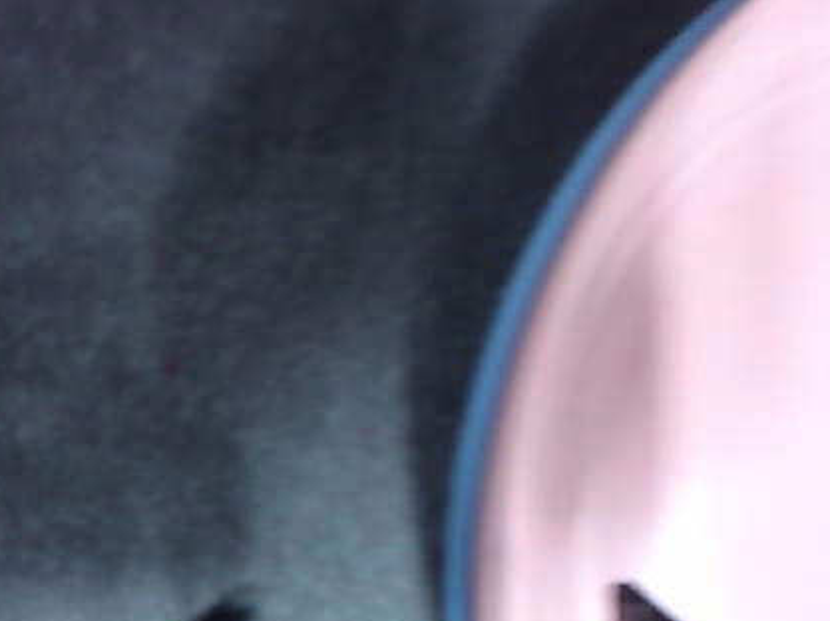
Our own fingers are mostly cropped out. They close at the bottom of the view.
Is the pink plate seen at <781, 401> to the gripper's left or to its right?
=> Right.
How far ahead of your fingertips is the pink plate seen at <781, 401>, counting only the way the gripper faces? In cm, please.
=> 4.8 cm.
